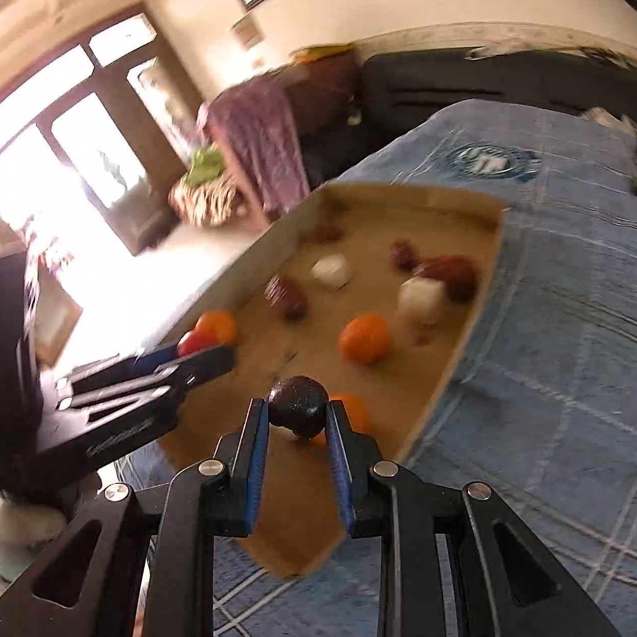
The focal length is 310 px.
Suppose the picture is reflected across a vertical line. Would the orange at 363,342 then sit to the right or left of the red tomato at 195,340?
left
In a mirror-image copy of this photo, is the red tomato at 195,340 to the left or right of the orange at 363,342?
right
